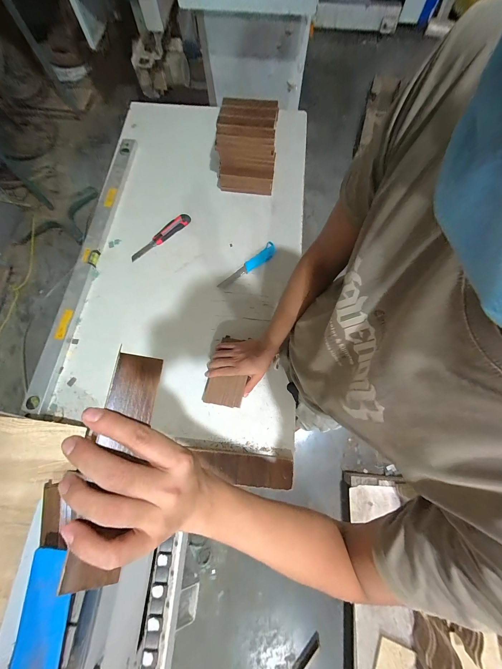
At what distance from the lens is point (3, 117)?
5.624ft

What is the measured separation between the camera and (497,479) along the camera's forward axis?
172 millimetres

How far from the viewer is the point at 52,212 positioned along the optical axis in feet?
5.319

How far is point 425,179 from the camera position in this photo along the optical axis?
0.203 meters

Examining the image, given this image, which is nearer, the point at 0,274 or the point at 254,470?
the point at 254,470

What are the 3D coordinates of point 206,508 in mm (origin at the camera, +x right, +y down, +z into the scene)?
(-47, 183, 256)

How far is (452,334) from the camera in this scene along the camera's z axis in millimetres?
190

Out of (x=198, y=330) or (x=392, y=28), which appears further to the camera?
(x=392, y=28)

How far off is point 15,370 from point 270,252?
1892mm

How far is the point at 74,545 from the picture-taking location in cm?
16.7

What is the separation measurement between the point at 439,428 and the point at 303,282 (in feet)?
1.020

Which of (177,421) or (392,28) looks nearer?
(177,421)

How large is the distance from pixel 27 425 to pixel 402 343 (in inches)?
29.13

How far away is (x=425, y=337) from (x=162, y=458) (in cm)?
24.3

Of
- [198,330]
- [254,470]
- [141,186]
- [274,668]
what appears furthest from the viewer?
[274,668]

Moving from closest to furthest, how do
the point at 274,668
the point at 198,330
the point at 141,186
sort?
1. the point at 198,330
2. the point at 141,186
3. the point at 274,668

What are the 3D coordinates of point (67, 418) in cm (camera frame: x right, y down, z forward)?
(-47.0, 21.7, 62.4)

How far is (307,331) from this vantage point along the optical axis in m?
0.460

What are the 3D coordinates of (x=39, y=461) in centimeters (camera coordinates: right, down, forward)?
(-47.1, 28.3, 54.3)

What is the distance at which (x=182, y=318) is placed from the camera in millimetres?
706

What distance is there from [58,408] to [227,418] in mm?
439

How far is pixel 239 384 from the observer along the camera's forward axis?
609mm

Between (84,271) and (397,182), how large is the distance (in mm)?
814
